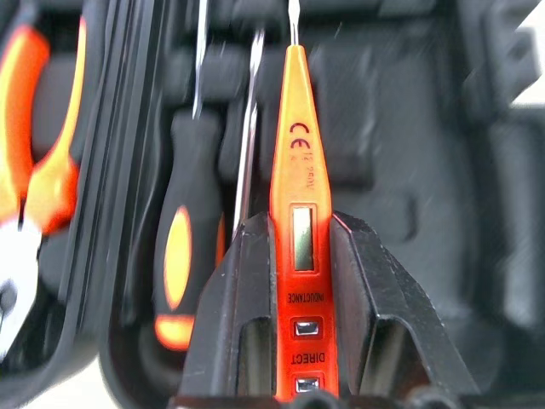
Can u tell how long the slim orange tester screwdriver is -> The true length of the slim orange tester screwdriver, not its pixel size, is 98 mm.
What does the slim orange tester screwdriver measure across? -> The real-world width of the slim orange tester screwdriver is close to 15 mm.
